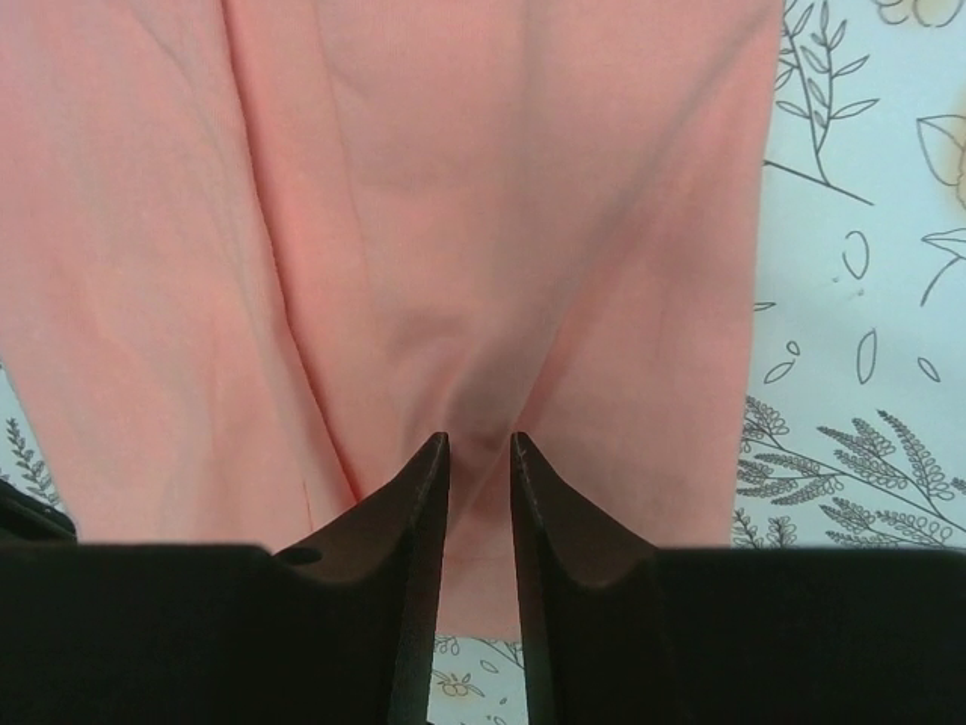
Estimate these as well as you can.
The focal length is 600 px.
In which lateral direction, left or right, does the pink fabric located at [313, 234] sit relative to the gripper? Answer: Left
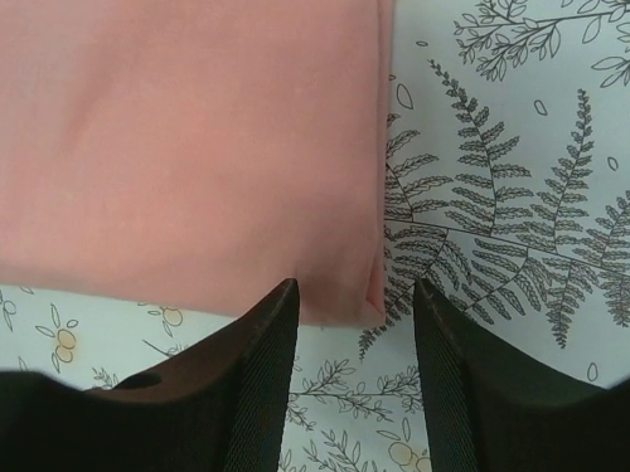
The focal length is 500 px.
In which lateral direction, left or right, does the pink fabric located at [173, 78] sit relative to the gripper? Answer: Left
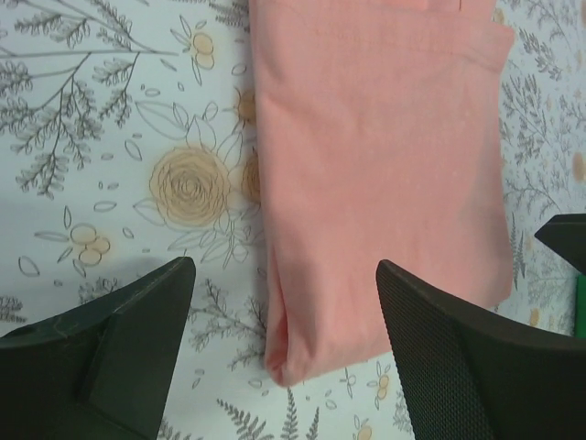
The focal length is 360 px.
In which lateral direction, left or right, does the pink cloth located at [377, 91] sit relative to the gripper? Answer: Right
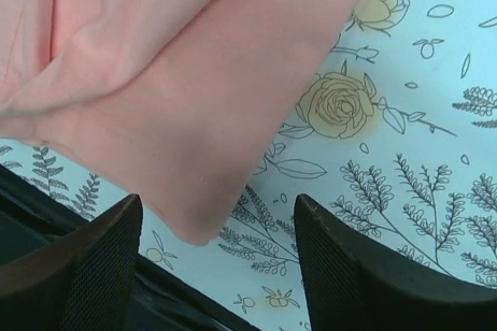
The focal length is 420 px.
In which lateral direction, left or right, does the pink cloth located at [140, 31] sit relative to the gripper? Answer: Left
